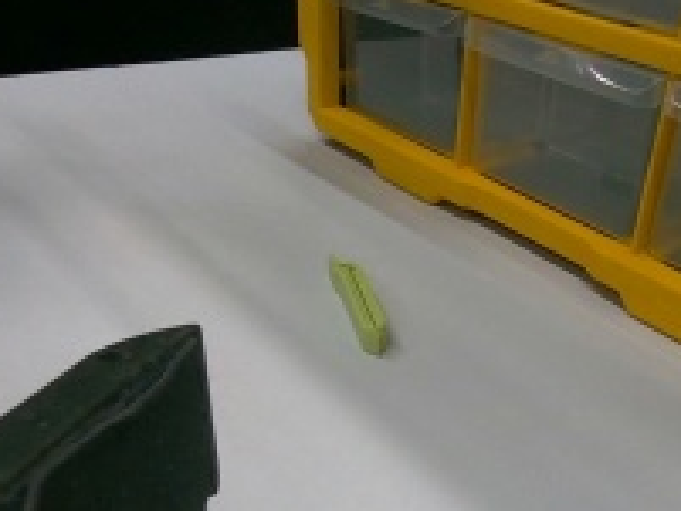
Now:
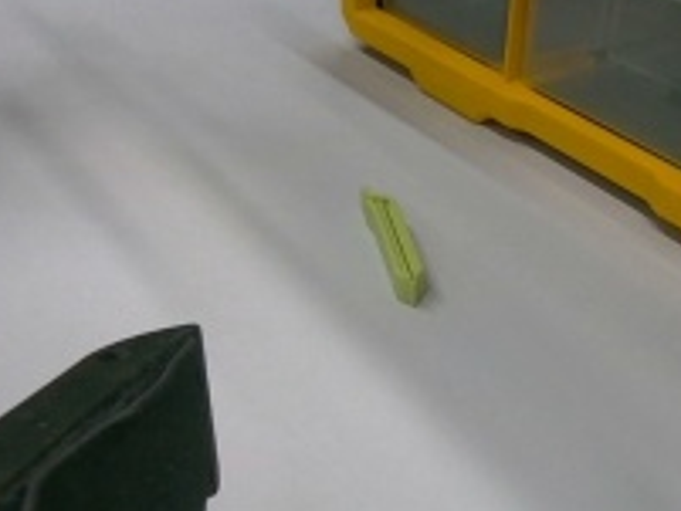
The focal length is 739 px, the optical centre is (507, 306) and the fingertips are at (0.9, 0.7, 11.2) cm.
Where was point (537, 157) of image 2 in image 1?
[485, 232]
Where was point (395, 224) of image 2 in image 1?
[361, 287]
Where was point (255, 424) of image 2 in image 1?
[236, 454]
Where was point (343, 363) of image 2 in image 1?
[316, 404]
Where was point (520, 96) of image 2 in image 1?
[470, 179]
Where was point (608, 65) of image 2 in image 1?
[547, 154]
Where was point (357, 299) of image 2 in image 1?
[327, 351]
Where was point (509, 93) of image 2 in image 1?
[461, 177]
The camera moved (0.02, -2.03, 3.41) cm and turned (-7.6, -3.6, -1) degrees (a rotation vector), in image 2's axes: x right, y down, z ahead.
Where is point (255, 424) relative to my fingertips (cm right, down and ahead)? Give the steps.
In image 1: (236, 454)
Lens distortion: small
Without the rotation = (236, 454) rotated by (7.6, 3.6, 1) degrees = (290, 348)
Disparity in y = 348 - 424 = -76 px
Pixels from centre = 348 - 306 = 42 px
Depth = (focal length · move down - pixels from centre · move ahead) / disparity = (739 · (-2.03) - 42 · 3.41) / (-76) = (-1500.17 - 143.22) / (-76) = -1643.39 / (-76) = 21.6 cm
Right of the camera = (x - centre x) · depth / focal length = (255 - 507) · 21.6 / 739 = -7.4 cm
Down from the camera = (y - centre y) · depth / focal length = (424 - 306) · 21.6 / 739 = 3.4 cm
From the fingertips = (right, down, depth) - fingertips = (-7.4, 3.4, 21.6) - (0.9, 0.7, 11.2) = (-8.3, 2.7, 10.4) cm
Would the fingertips close on that exact spot? no
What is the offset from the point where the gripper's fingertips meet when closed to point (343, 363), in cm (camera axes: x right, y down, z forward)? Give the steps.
In image 1: (316, 404)
Lens distortion: small
Without the rotation = (316, 404) rotated by (7.6, 3.6, 1) degrees = (365, 302)
Disparity in y = 302 - 363 = -61 px
Pixels from centre = 302 - 306 = -4 px
Depth = (focal length · move down - pixels from centre · move ahead) / disparity = (739 · (-2.03) - (-4) · 3.41) / (-61) = (-1500.17 - (-13.64)) / (-61) = -1486.53 / (-61) = 24.4 cm
Right of the camera = (x - centre x) · depth / focal length = (343 - 507) · 24.4 / 739 = -5.4 cm
Down from the camera = (y - centre y) · depth / focal length = (363 - 306) · 24.4 / 739 = 1.9 cm
From the fingertips = (right, down, depth) - fingertips = (-5.4, 1.9, 24.4) - (0.9, 0.7, 11.2) = (-6.3, 1.2, 13.2) cm
Would the fingertips close on that exact spot? no
